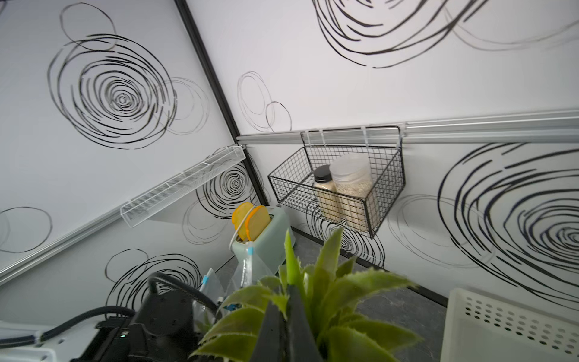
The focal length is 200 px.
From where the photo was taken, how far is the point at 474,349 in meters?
0.405

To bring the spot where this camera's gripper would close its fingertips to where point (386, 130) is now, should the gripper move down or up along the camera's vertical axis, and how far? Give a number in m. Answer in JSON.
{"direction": "up", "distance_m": 0.140}

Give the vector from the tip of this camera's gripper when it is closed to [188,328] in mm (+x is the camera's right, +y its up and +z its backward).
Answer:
(-122, -125, -161)

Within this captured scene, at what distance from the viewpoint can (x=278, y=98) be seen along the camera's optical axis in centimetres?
60.7

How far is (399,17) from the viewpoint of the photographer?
320mm

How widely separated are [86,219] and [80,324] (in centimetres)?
46.1

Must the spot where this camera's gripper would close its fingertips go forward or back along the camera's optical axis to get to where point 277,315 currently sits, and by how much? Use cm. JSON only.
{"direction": "back", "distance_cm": 2.3}

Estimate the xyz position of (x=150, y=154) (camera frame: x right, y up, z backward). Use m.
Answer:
(-0.470, 0.084, -0.715)

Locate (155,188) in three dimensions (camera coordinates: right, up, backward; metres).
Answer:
(-0.459, -0.027, -0.720)

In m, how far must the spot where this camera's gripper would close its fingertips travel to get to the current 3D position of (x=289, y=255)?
0.017

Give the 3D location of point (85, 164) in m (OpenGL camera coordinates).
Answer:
(-0.602, 0.045, -0.613)

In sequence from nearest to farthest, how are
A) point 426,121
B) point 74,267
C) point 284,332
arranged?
1. point 284,332
2. point 426,121
3. point 74,267

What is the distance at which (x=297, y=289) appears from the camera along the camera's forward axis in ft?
0.289

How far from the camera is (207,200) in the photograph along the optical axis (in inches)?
34.08

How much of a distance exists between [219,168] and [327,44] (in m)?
0.540

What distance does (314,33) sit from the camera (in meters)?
0.433

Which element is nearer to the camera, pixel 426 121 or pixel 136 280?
pixel 426 121

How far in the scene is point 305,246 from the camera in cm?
80.4

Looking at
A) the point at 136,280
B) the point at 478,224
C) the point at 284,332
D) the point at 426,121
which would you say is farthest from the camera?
the point at 136,280

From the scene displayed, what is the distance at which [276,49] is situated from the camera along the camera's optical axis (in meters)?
0.525

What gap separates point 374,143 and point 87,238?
2.865 feet

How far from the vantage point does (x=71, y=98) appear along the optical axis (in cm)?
57.7

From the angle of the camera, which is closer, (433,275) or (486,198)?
(486,198)

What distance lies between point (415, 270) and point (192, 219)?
0.796 metres

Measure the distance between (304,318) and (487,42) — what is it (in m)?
0.397

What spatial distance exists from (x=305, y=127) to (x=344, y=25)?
24.8cm

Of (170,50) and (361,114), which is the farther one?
(170,50)
